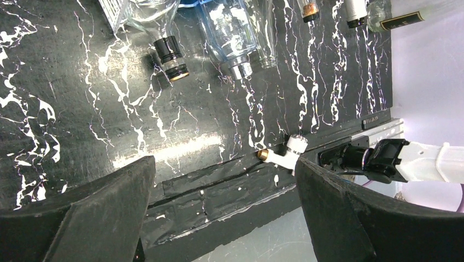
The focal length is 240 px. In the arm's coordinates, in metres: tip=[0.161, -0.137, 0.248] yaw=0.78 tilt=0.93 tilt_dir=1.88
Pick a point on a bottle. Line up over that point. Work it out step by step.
Bottle: pixel (222, 15)
Going straight down, the gripper lands at: (143, 134)
Error right in the picture ≈ 0.093 m
Error up in the picture ≈ 0.165 m
Picture right, in the arm's axes = (cos(yaw), sin(yaw)) = (cos(0.78), sin(0.78)) = (0.711, 0.703)
Picture up, in the arm's axes = (-sin(yaw), cos(yaw)) = (-0.703, 0.711)
Move = error right × picture right + error up × picture up = 0.093 × (0.711, 0.703) + 0.165 × (-0.703, 0.711) = (-0.050, 0.183) m
Target = tip + move = (0.161, -0.137) + (-0.050, 0.183) = (0.111, 0.046) m
Length of the move = √((-0.050)² + 0.183²) = 0.190 m
Lined up to begin with (within 0.02 m)? 0.190 ≥ 0.02, so no
